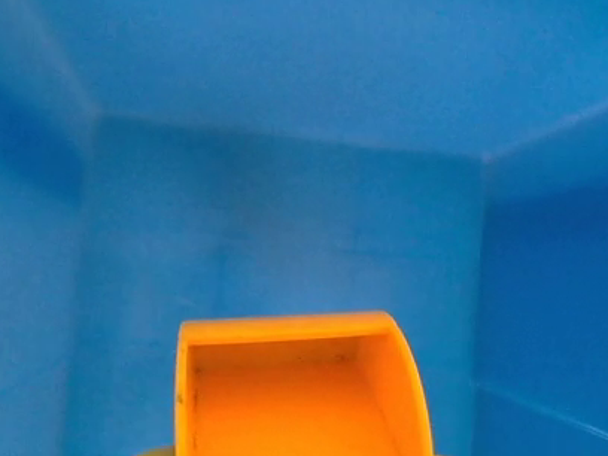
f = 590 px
A straight line from the spot at pixel (251, 197) to the orange lego located at (301, 453) would be 11.0 centimeters long.
The orange lego located at (301, 453) lies at roughly 7.9 centimeters from the camera.
The spot at pixel (593, 263) and the spot at pixel (295, 121) sit about 8.6 centimeters from each other.
